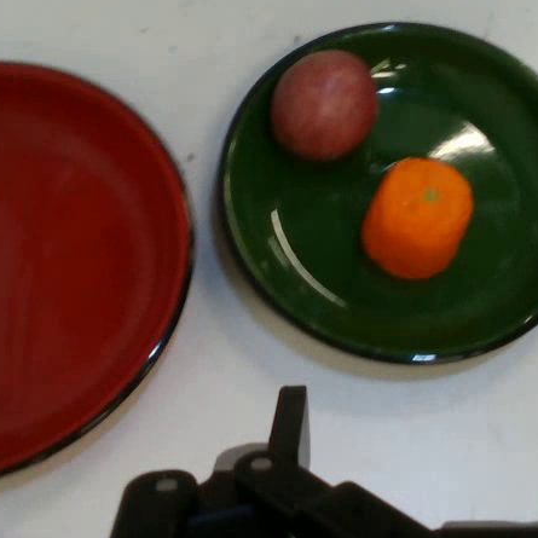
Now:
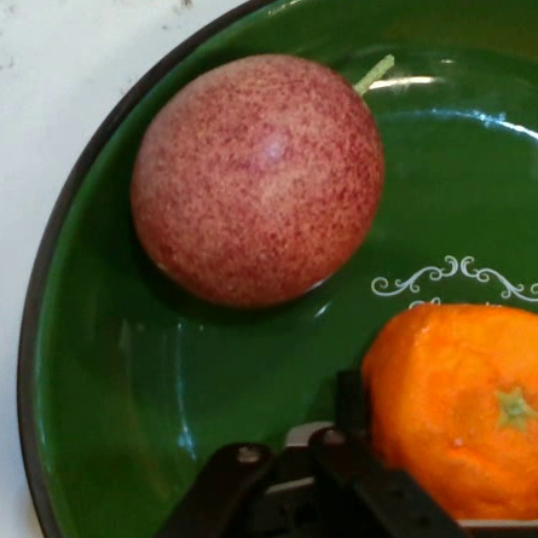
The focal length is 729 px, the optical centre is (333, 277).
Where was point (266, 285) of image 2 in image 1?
[321, 141]
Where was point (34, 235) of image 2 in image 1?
[218, 132]
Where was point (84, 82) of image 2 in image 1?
[245, 71]
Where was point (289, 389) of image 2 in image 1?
[327, 205]
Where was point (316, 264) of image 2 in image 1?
[344, 136]
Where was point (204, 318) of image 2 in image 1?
[291, 172]
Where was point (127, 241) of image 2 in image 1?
[262, 130]
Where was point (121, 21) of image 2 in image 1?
[264, 46]
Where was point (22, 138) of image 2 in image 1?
[216, 92]
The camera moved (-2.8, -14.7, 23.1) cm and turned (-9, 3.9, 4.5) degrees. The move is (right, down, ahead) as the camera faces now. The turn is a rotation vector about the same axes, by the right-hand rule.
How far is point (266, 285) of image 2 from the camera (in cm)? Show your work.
Match in image 1: (321, 141)
Lens distortion: small
Without the rotation = (321, 141) rotated by (9, -3.9, -4.5) degrees = (254, 21)
Parallax in y = 21 - 285 = -264 px
Pixels from centre = 21 - 277 = -256 px
Depth = (focal length * move down - pixels from centre * move ahead) / parallax = (729 * (-14.7) - (-256) * 23.1) / (-264) = (-10716.3 - (-5913.6)) / (-264) = -4802.7 / (-264) = 18.2 cm
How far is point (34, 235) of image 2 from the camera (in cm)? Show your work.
Match in image 1: (218, 132)
Lens distortion: small
Without the rotation = (218, 132) rotated by (9, -3.9, -4.5) degrees = (144, 17)
Parallax in y = 17 - 235 = -218 px
Pixels from centre = 17 - 277 = -260 px
Depth = (focal length * move down - pixels from centre * move ahead) / parallax = (729 * (-14.7) - (-260) * 23.1) / (-218) = (-10716.3 - (-6006)) / (-218) = -4710.3 / (-218) = 21.6 cm
